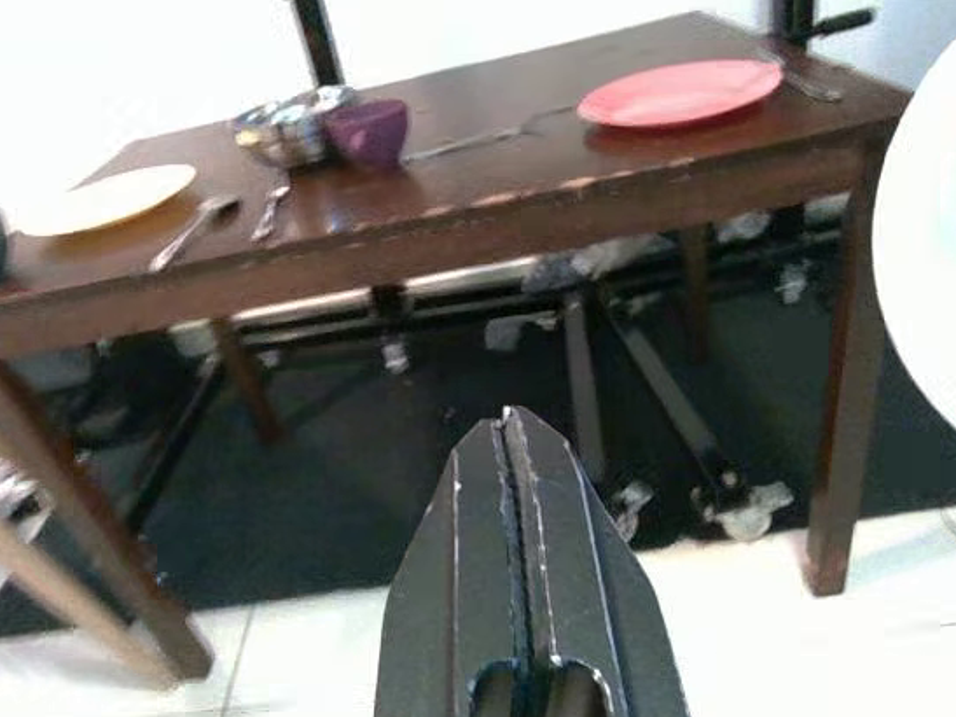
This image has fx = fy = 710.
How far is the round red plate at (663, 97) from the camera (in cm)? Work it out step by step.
Actual span ~ 20.5 cm
Endpoints: (577, 110), (782, 81)
Span in pixels = sqrt((782 - 577)**2 + (110 - 81)**2) = 207 px
Distance = focal length * actual span / span in pixels = 710 * 20.5 / 207 = 70.3 cm
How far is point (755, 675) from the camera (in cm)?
86.0
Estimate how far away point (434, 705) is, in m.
0.06
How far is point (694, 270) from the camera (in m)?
1.34
